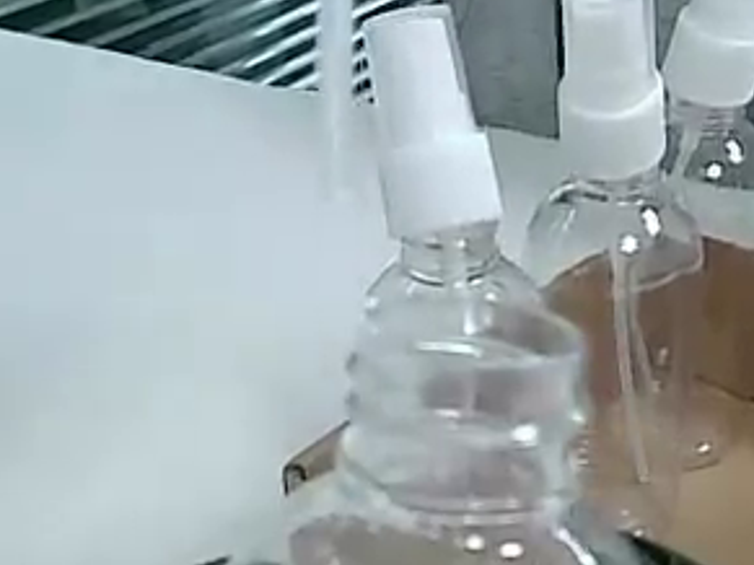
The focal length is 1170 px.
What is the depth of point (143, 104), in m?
0.57
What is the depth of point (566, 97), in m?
0.24
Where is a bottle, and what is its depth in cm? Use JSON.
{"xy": [612, 250], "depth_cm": 26.2}
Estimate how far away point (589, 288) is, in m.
0.27
